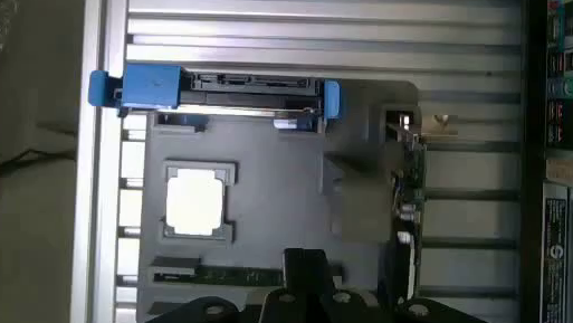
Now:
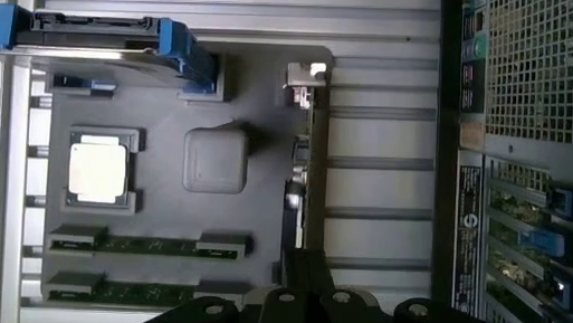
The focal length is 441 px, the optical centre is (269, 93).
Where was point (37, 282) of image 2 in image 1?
[132, 310]
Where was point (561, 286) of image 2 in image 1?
out of view
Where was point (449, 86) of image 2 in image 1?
[534, 121]
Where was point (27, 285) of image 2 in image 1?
[121, 313]
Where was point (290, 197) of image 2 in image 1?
[401, 234]
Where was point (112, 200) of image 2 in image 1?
[209, 232]
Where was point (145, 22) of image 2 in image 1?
[303, 82]
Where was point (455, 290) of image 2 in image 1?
[542, 319]
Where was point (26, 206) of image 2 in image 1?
[118, 236]
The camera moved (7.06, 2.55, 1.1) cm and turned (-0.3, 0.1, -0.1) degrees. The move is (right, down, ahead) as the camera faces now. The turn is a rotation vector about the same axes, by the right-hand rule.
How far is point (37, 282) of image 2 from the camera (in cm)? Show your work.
Match in image 1: (132, 310)
Lens distortion: small
With the camera's turn undone = (132, 310) rotated by (0.3, -0.1, 0.1) degrees = (131, 307)
Shift in x = 131 - 37 = 94 px
Pixels from centre = 131 - 269 = -138 px
Depth = (focal length * move right - pixels from centre * move ahead) / shift = (441 * 7.06 - (-138) * 1.1) / 94 = (3113.46 - (-151.8)) / 94 = 3265.26 / 94 = 34.7 cm
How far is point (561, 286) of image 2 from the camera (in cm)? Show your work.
Match in image 1: out of view, so can't triangulate
Estimated depth: about 20.0 cm
